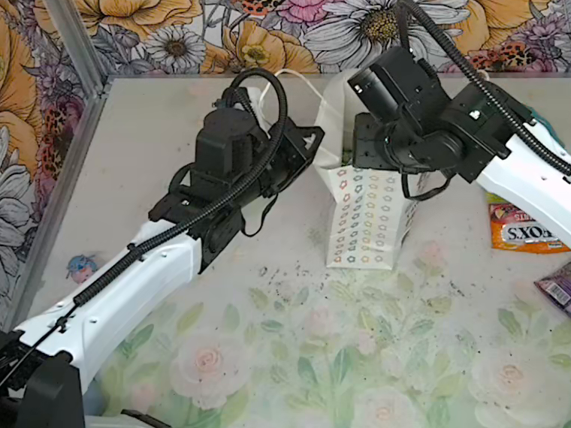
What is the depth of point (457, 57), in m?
0.485
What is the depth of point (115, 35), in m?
1.196
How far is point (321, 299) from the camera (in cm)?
91.9
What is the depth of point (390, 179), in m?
0.787
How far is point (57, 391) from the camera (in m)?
0.408
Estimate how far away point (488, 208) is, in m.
1.019
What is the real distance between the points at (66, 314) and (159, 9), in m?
0.794
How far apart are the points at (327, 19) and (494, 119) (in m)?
0.708
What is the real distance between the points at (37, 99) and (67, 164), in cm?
16.2
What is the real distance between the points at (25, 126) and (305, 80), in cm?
55.6
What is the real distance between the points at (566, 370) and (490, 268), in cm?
19.0
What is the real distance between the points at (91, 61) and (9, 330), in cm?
86.7
